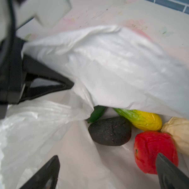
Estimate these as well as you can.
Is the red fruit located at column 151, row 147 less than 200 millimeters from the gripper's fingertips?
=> Yes.
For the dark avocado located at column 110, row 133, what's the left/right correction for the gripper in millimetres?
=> Right 10 millimeters.
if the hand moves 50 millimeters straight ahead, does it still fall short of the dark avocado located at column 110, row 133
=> Yes.
